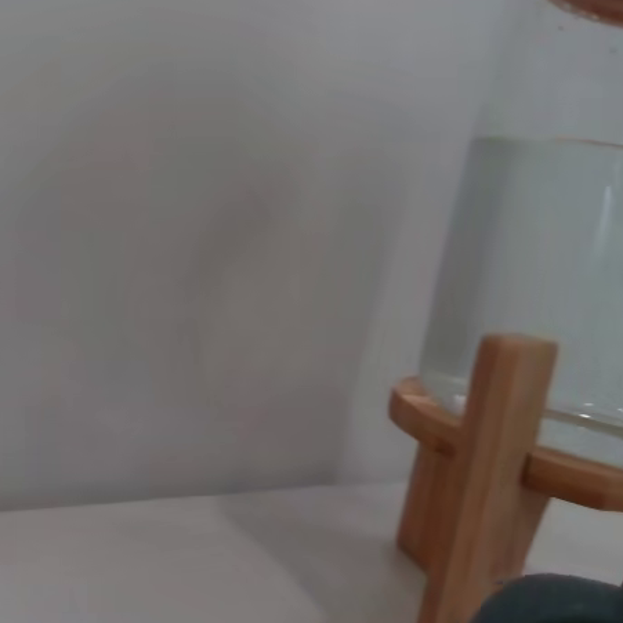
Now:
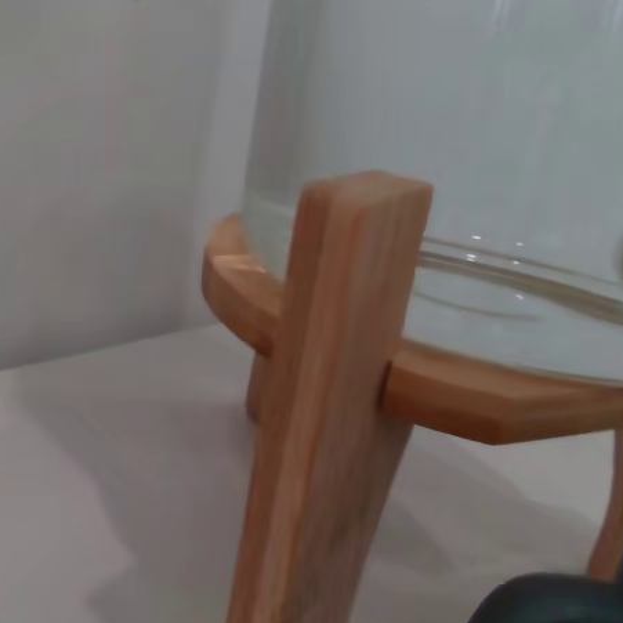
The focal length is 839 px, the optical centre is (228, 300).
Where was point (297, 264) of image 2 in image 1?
[477, 380]
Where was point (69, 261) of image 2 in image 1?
[262, 417]
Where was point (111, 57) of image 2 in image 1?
[308, 272]
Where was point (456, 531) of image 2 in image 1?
out of view
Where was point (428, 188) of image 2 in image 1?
[555, 344]
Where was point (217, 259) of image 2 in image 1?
[405, 396]
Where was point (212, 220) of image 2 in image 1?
[365, 399]
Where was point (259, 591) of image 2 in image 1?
[443, 596]
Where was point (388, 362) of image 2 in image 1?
[529, 454]
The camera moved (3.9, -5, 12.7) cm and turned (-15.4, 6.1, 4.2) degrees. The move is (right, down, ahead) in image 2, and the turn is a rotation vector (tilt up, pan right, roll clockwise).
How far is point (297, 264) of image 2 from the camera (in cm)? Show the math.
In image 1: (477, 380)
Lens distortion: small
Corrected for the turn = (477, 380) rotated by (15.4, -6.1, -4.2) degrees = (381, 138)
Shift in y = 138 - 264 = -126 px
Pixels from centre = 138 - 300 = -162 px
Depth = (focal length × move down - pixels from centre × move ahead) / shift = (839 × (-5) - (-162) × 12.7) / (-126) = (-4195 - (-2057.4)) / (-126) = -2137.6 / (-126) = 17.0 cm
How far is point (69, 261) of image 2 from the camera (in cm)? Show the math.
In image 1: (262, 417)
Lens distortion: small
Corrected for the turn = (262, 417) rotated by (15.4, -6.1, -4.2) degrees = (172, 191)
Shift in x = 172 - 69 = 103 px
Pixels from centre = 172 - 228 = -56 px
Depth = (focal length × move right - pixels from centre × move ahead) / shift = (839 × 3.9 - (-56) × 12.7) / 103 = (3272.1 - (-711.2)) / 103 = 3983.3 / 103 = 38.7 cm
